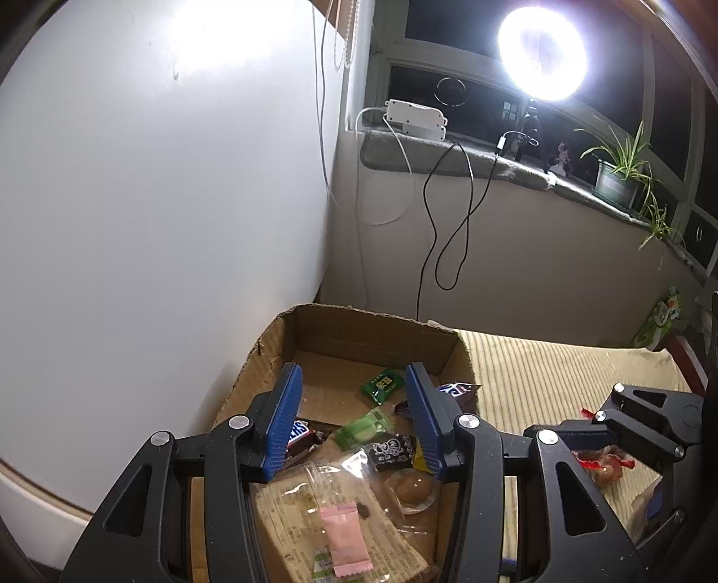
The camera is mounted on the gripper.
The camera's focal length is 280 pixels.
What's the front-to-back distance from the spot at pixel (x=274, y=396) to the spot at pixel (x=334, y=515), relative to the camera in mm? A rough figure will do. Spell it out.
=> thirty-seven millimetres
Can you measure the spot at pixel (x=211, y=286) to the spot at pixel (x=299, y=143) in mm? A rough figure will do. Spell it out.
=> two hundred twenty-one millimetres
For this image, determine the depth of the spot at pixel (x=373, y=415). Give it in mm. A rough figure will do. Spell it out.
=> two hundred eighteen millimetres
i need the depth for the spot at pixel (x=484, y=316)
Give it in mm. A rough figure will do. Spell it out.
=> six hundred sixty-nine millimetres
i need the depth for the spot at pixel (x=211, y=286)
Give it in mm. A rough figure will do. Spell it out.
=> one hundred eighty-four millimetres
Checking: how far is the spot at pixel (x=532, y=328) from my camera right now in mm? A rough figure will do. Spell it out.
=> six hundred sixty-eight millimetres
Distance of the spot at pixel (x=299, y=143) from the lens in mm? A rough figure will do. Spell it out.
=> three hundred two millimetres
